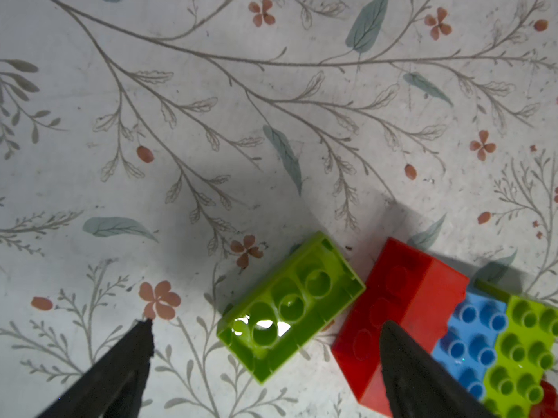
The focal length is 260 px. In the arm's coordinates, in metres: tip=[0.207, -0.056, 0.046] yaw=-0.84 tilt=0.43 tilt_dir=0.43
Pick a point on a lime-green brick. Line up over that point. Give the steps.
Lime-green brick: at (315, 285)
Going straight down, the gripper lands at: (257, 302)
Error right in the image ≈ 0.028 m
Error up in the image ≈ 0.006 m
Image right, in the arm's axes = (cos(yaw), sin(yaw)) = (cos(-0.84), sin(-0.84)) = (0.667, -0.745)
Image up, in the arm's axes = (-sin(yaw), cos(yaw)) = (0.745, 0.667)
Move = error right · image right + error up · image up = 0.028 · (0.667, -0.745) + 0.006 · (0.745, 0.667) = (0.023, -0.017) m
Target = tip + move = (0.207, -0.056) + (0.023, -0.017) = (0.230, -0.073) m
Length of the move = √(0.023² + (-0.017)²) = 0.029 m
Already lined up (within 0.02 m)? 0.029 ≥ 0.02, so no
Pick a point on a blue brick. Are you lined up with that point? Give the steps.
Blue brick: at (464, 352)
Going straight down, the gripper lands at: (257, 302)
Error right in the image ≈ 0.093 m
Error up in the image ≈ -0.021 m
Image right, in the arm's axes = (cos(yaw), sin(yaw)) = (cos(-0.84), sin(-0.84)) = (0.667, -0.745)
Image up, in the arm's axes = (-sin(yaw), cos(yaw)) = (0.745, 0.667)
Move = error right · image right + error up · image up = 0.093 · (0.667, -0.745) + (-0.021) · (0.745, 0.667) = (0.046, -0.083) m
Target = tip + move = (0.207, -0.056) + (0.046, -0.083) = (0.253, -0.139) m
Length of the move = √(0.046² + (-0.083)²) = 0.095 m
Lined up (within 0.02 m)? 0.095 ≥ 0.02, so no
